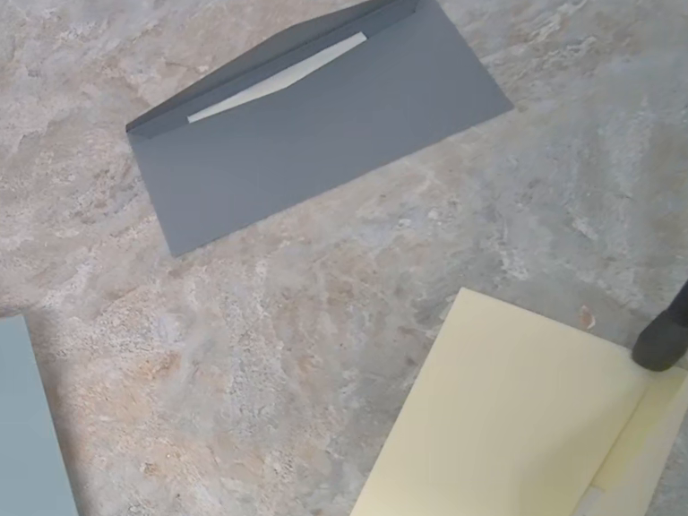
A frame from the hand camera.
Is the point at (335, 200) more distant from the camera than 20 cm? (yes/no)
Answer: Yes.
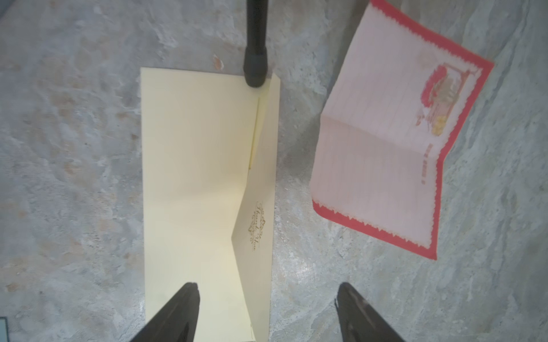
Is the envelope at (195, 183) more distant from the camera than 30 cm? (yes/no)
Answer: No.
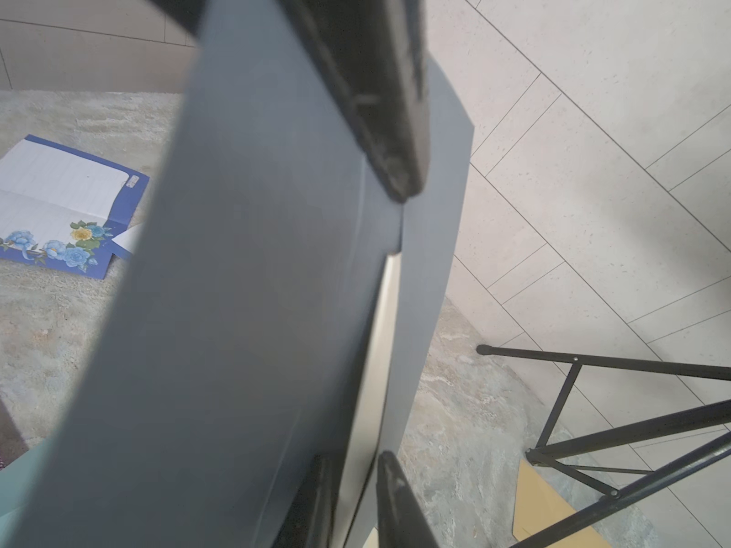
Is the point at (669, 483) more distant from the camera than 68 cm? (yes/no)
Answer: No.
